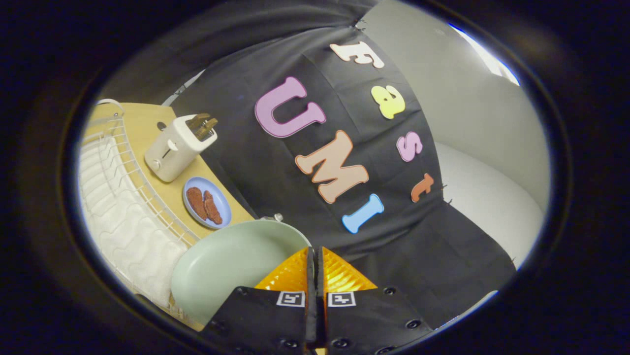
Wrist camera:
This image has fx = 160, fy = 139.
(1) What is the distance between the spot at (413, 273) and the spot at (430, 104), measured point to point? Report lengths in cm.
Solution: Somewhere around 210.7 cm.
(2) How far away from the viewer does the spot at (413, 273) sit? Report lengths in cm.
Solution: About 74.0 cm from the camera.
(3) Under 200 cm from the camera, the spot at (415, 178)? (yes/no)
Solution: yes
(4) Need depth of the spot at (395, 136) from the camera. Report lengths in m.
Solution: 0.839 m or so.
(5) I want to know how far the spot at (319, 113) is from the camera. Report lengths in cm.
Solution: Roughly 70.4 cm.
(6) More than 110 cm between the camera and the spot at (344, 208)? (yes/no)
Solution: no
